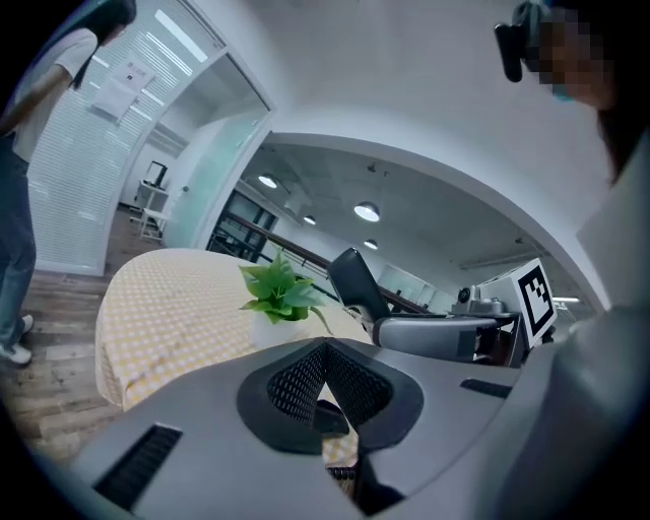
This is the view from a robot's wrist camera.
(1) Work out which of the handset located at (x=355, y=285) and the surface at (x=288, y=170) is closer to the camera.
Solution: handset located at (x=355, y=285)
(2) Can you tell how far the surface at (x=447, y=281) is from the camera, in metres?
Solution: 4.974
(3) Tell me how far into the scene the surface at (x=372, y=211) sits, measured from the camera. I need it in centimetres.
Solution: 264.5
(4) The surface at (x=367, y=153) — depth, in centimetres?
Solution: 132.4
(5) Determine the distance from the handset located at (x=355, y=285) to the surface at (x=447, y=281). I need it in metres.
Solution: 6.806
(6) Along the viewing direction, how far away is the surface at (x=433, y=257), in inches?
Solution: 202.5
